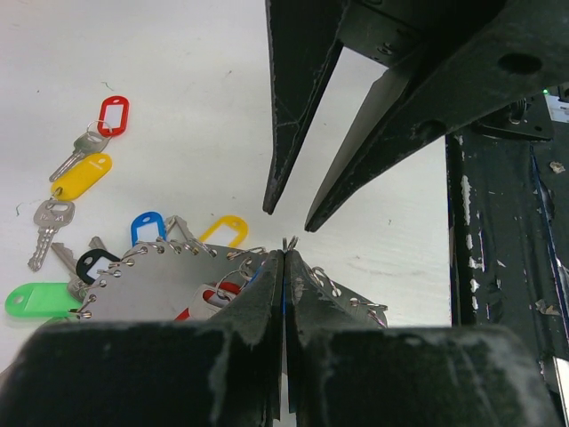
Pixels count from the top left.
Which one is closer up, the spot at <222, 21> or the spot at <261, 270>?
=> The spot at <261, 270>.
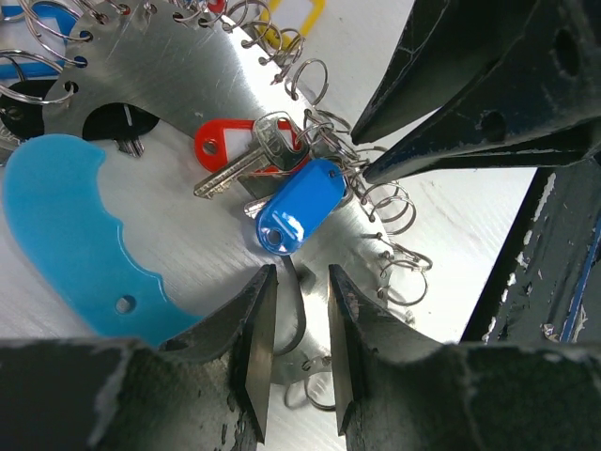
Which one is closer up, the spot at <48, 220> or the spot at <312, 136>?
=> The spot at <48, 220>.
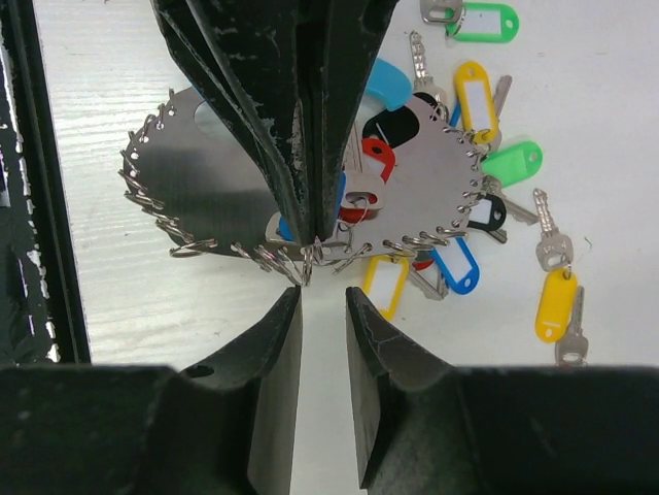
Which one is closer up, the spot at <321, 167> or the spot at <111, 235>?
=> The spot at <321, 167>.
